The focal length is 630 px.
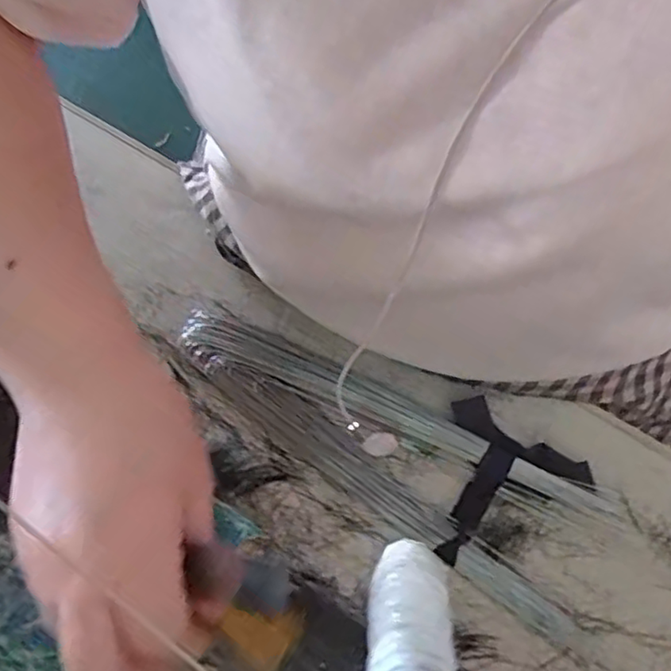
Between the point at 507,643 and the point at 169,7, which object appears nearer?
the point at 169,7

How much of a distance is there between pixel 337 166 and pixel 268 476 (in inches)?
8.04

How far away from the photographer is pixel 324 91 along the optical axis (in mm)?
192

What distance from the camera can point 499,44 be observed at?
0.18 meters

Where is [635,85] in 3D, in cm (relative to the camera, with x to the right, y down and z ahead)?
(7.9, -6.6, 16.6)

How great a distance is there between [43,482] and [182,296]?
7.91 inches

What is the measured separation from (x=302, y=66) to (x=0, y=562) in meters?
0.25

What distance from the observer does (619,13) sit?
0.16 m

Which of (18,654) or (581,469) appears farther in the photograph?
(581,469)

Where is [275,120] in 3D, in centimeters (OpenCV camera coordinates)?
(-1.9, -6.9, 20.3)

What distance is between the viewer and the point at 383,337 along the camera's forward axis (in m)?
0.33

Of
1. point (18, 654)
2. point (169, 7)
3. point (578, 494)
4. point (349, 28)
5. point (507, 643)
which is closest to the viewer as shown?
point (349, 28)

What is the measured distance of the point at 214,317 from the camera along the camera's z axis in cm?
40.1

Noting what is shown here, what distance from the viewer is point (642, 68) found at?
16.4cm

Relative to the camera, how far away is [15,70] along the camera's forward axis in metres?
0.28

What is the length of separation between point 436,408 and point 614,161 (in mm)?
219

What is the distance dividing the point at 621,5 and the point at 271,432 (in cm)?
27.4

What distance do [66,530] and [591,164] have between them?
20.5 centimetres

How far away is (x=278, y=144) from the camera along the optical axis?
20.9 cm

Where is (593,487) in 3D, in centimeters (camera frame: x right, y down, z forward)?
(14.5, 8.6, 35.5)

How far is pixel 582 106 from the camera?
17.3 centimetres

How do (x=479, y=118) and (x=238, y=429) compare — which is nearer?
(x=479, y=118)

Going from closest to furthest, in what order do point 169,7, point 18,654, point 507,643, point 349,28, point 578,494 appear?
point 349,28 → point 169,7 → point 18,654 → point 507,643 → point 578,494
